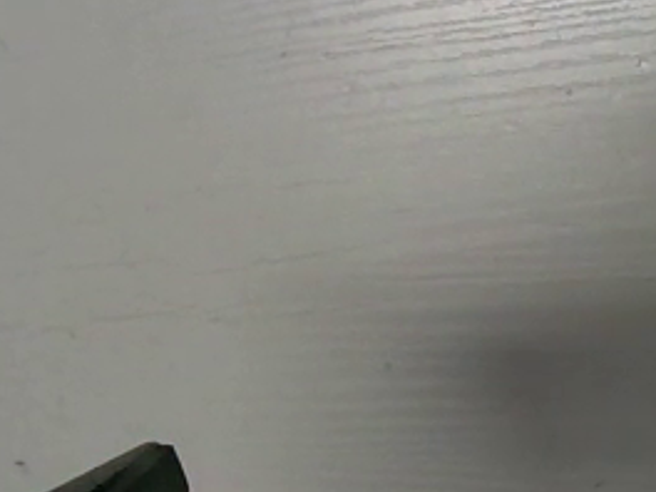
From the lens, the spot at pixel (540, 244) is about 9 inches away.
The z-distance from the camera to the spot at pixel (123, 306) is 10 inches.
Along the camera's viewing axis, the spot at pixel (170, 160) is 10 inches out.
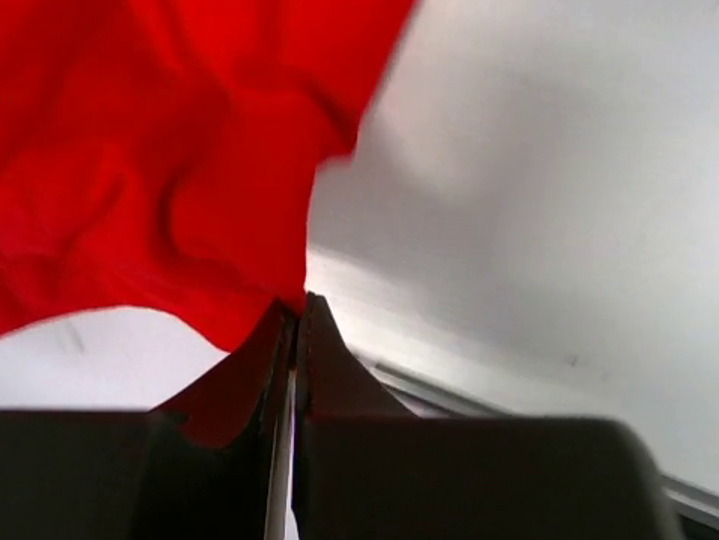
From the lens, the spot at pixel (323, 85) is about 6 inches away.
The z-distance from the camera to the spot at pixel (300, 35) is 6 inches.
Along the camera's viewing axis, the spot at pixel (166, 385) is 13 inches out.
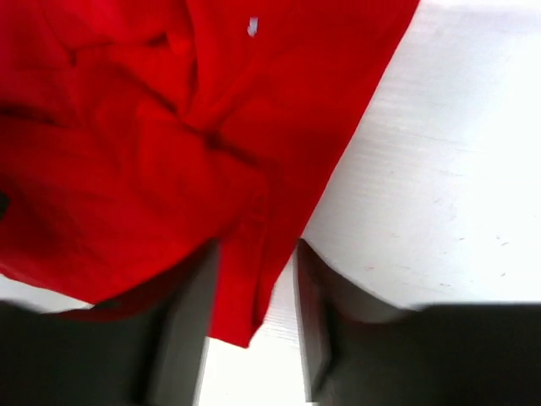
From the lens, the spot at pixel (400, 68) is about 6 inches away.
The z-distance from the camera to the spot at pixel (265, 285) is 9 inches.
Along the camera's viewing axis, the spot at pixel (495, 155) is 6 inches out.
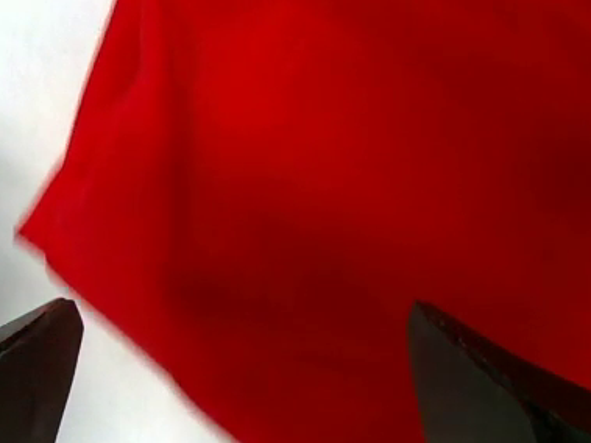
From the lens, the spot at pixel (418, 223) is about 7 inches away.
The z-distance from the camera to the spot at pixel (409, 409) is 8 inches.
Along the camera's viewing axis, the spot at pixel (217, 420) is 9 inches out.
